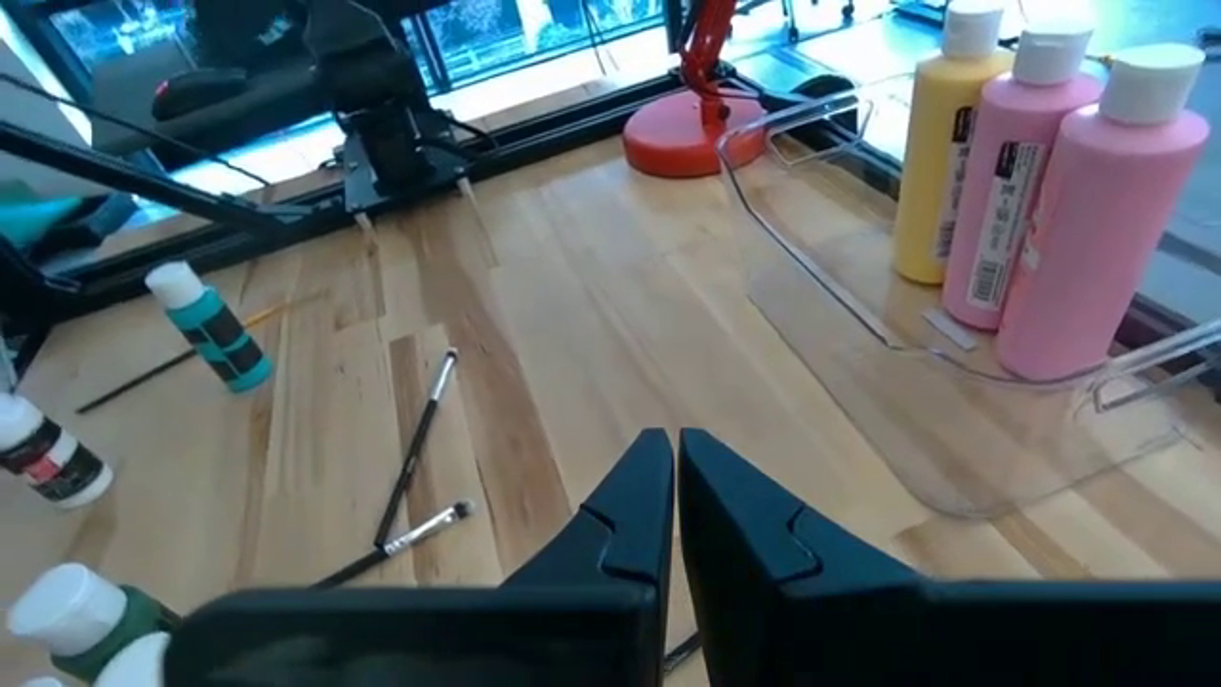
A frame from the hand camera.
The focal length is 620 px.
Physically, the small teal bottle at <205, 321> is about 10.2 cm in length.
